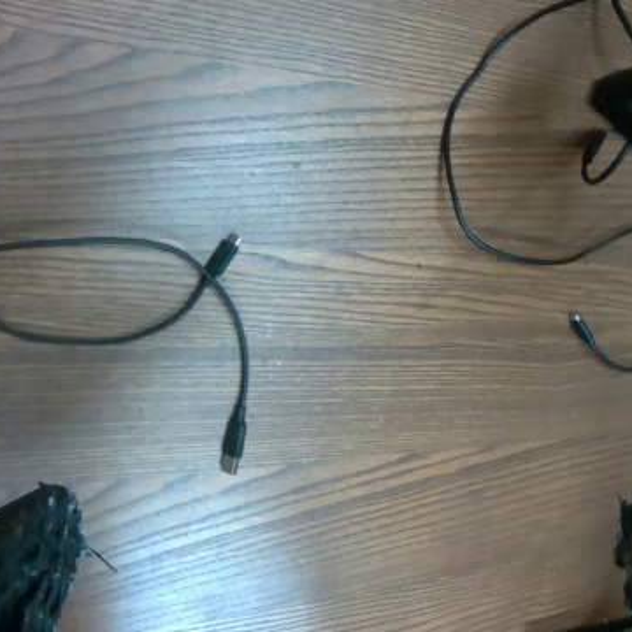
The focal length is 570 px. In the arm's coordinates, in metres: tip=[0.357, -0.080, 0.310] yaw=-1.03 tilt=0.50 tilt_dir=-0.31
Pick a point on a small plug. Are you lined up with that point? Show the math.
Small plug: at (237, 422)
Going straight down, the gripper lands at: (179, 306)
Gap right in the picture ≈ 0.037 m
Gap up in the picture ≈ -0.085 m
Picture right, in the arm's axes = (cos(yaw), sin(yaw)) = (cos(-1.03), sin(-1.03)) = (0.515, -0.857)
Picture up, in the arm's axes = (-sin(yaw), cos(yaw)) = (0.857, 0.515)
Move = gap right × picture right + gap up × picture up = 0.037 × (0.515, -0.857) + (-0.085) × (0.857, 0.515) = (-0.054, -0.075) m
Goal = tip + move = (0.357, -0.080) + (-0.054, -0.075) = (0.303, -0.155) m
Distance to move = √((-0.054)² + (-0.075)²) = 0.092 m
Lined up (within 0.02 m)? 0.092 ≥ 0.02, so no
